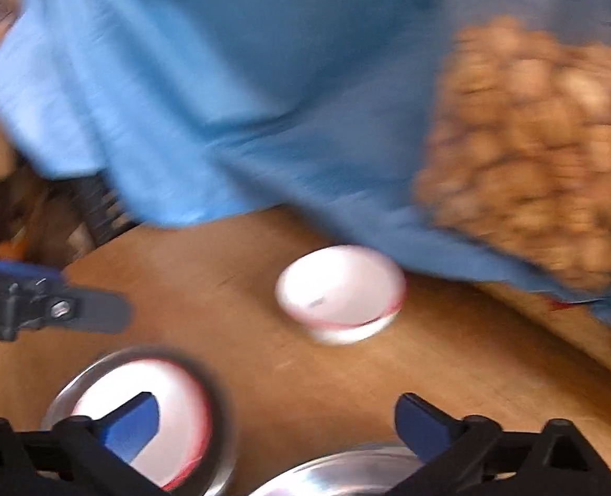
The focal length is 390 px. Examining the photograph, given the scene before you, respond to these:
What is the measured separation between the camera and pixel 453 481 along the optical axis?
5.8cm

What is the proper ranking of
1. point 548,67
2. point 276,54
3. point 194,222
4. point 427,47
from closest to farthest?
point 548,67
point 427,47
point 276,54
point 194,222

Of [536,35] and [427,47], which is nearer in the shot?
[536,35]

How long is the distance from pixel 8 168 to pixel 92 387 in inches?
14.14

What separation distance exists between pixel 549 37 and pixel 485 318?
0.219m

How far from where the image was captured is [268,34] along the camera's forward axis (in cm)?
31.7

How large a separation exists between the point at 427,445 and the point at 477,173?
17.8 centimetres

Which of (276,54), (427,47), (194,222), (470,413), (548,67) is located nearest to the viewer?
(548,67)

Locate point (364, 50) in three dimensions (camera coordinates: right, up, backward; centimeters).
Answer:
(5.6, 18.3, -32.2)

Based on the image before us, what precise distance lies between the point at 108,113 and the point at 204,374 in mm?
296

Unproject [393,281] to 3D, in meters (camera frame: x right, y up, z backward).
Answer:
(0.066, -0.024, -0.283)

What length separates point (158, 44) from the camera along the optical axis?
1.105 ft

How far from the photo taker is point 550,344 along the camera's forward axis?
26.1 centimetres

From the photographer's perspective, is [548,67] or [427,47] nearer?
[548,67]

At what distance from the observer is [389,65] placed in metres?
0.328

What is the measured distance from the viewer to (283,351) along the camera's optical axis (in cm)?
27.8

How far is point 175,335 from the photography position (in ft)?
0.971

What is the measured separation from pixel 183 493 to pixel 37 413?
0.573ft

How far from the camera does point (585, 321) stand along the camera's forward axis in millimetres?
197

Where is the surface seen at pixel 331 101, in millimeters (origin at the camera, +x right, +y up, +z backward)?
(27, 149, -372)

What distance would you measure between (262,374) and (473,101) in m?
0.229

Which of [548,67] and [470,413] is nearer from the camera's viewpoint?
[548,67]

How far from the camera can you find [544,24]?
0.173 metres
